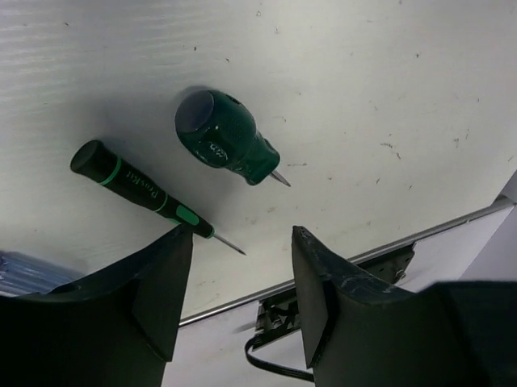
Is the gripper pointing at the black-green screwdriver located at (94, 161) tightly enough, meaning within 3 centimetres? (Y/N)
N
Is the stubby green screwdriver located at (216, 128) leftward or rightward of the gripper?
The stubby green screwdriver located at (216, 128)? left.
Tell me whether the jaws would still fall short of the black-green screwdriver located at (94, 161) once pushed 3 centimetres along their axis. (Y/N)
N
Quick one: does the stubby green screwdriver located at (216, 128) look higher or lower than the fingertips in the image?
In the image, the stubby green screwdriver located at (216, 128) appears higher than the fingertips.
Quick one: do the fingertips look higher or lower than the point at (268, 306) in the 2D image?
The fingertips are higher in the 2D image.
